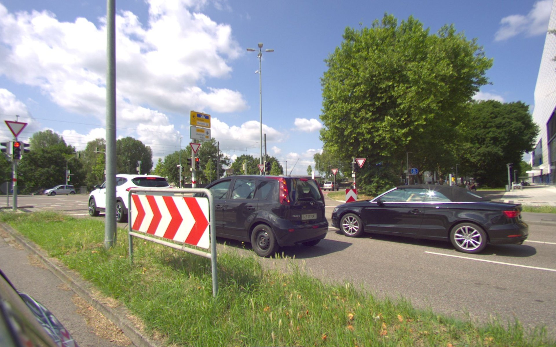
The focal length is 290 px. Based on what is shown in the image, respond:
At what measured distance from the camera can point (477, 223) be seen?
5958 mm

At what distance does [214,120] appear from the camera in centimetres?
2039

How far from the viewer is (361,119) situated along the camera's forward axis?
26045mm

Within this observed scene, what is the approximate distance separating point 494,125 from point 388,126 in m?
58.6

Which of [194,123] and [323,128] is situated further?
[323,128]

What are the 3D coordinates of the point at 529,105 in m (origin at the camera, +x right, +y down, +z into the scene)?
(53.38, -13.72, 60.29)

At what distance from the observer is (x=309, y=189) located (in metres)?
5.46

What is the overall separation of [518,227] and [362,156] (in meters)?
23.2

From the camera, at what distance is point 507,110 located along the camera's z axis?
56.4 metres

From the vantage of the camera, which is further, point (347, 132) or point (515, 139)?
point (515, 139)

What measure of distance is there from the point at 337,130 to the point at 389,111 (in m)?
4.74

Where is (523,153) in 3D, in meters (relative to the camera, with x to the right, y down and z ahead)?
(52.09, -3.87, 60.31)

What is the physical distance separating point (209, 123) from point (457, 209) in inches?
679

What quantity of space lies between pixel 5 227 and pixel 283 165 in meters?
7.45

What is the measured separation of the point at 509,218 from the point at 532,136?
217 ft

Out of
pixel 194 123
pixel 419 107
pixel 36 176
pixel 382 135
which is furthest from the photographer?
pixel 36 176

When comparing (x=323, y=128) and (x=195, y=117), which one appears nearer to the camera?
(x=195, y=117)

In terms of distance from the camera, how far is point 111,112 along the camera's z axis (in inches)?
217

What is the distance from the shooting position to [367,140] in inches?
1018

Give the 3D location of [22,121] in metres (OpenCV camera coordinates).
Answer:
(-11.72, -2.30, 13.49)

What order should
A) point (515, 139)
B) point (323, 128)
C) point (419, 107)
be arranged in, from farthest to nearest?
1. point (515, 139)
2. point (323, 128)
3. point (419, 107)

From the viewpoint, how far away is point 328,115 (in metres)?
27.1

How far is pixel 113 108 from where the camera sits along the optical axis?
557 cm
